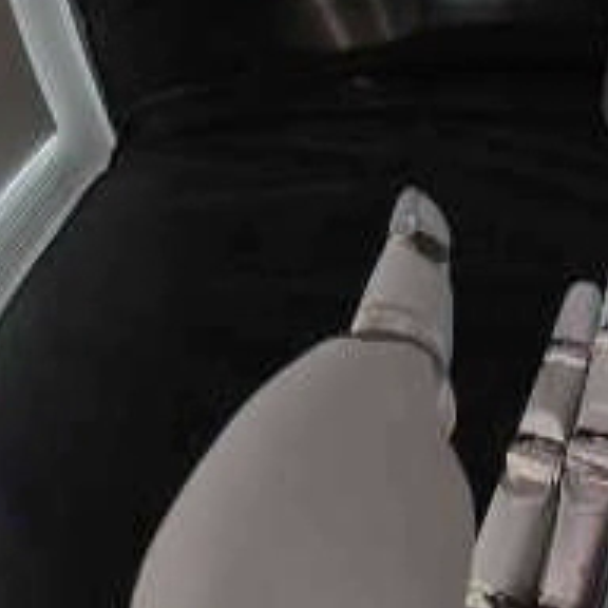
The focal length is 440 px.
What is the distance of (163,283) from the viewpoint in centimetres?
126.6

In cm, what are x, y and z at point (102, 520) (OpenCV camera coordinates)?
(-48.3, 37.4, 92.8)

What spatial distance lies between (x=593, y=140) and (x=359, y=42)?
0.730 metres

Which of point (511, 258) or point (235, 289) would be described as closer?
point (511, 258)

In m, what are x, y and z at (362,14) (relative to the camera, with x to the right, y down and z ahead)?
(0.130, -0.663, 1.151)

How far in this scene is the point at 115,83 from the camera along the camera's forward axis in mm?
1672

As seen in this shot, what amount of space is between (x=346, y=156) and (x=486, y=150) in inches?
16.27

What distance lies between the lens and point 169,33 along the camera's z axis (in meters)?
1.435

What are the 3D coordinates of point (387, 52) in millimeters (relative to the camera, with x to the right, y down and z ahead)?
(216, -597, 1197)

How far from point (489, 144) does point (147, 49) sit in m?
1.225

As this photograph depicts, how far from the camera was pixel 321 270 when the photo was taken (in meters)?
1.076

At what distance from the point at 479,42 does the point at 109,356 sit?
1.226 m

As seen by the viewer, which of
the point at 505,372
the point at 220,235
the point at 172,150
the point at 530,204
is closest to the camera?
the point at 505,372

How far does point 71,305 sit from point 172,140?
652 mm

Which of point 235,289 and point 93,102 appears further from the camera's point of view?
point 93,102

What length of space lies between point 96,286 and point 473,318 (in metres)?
1.163

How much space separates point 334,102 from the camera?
1.389 meters

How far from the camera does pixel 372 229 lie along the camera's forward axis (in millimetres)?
1095

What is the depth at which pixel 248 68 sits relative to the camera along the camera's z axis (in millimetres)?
1415

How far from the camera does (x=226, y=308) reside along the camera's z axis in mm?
1120

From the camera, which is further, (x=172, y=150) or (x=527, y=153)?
(x=172, y=150)

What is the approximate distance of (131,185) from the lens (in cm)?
165.6

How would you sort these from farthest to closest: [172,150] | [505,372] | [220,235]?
[172,150]
[220,235]
[505,372]
